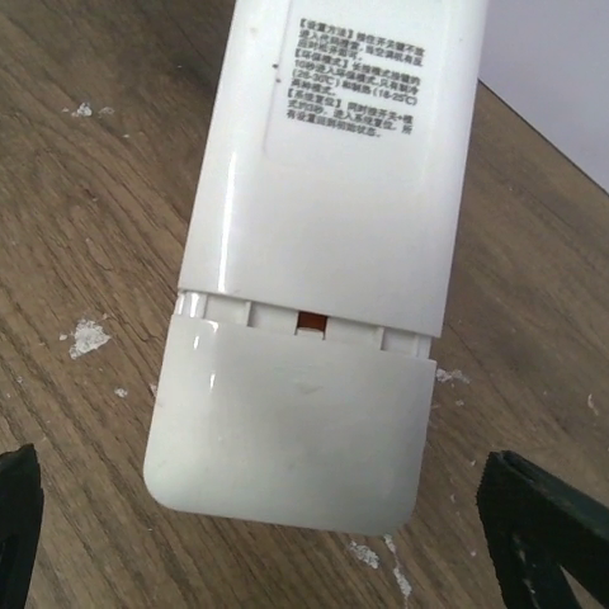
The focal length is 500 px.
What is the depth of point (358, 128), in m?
0.096
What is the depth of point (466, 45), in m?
0.102
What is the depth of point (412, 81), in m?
0.099
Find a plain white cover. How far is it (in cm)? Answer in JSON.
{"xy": [293, 425], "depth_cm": 9.2}
